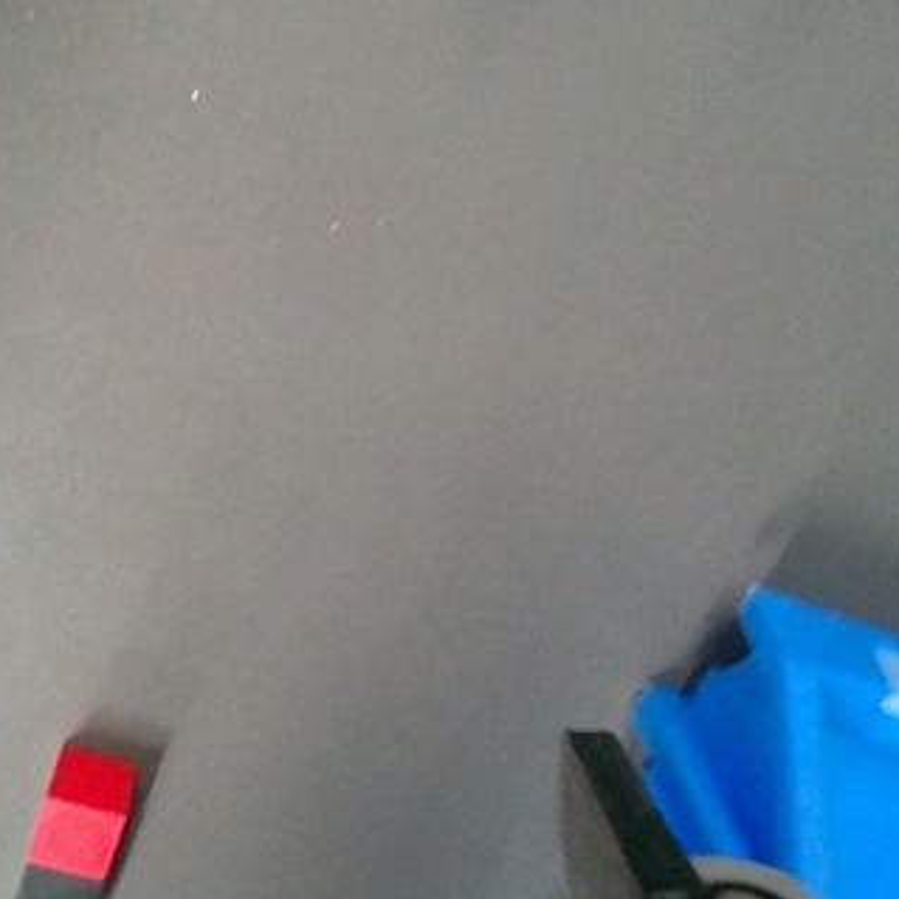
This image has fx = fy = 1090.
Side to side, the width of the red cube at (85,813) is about 3 cm.
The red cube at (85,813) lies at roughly 45 cm from the camera.
